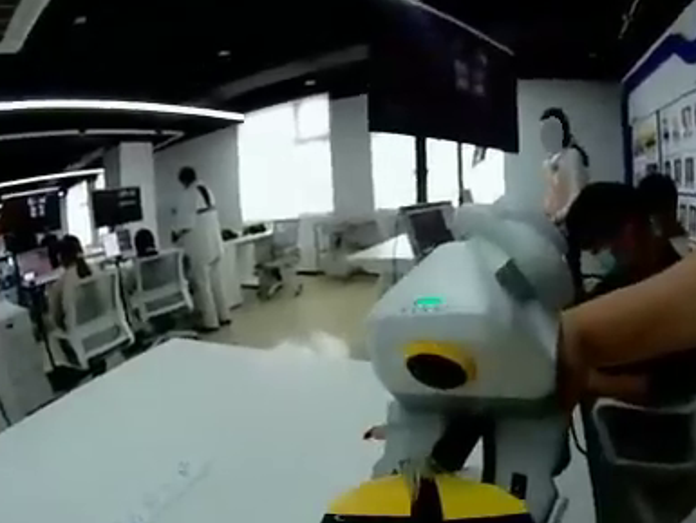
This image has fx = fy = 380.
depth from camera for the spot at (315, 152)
532 cm
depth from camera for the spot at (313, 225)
517 cm
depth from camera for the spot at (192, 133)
604 cm
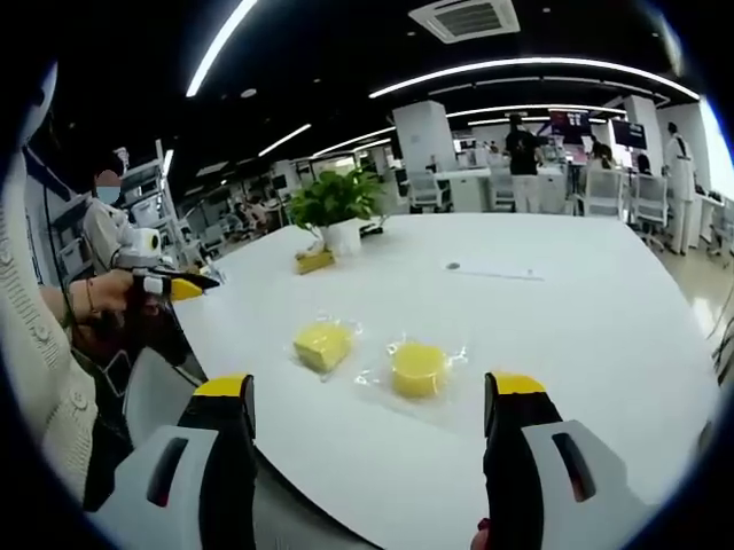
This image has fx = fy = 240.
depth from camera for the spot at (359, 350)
42 cm
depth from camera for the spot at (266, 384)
38 cm
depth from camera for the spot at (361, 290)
63 cm
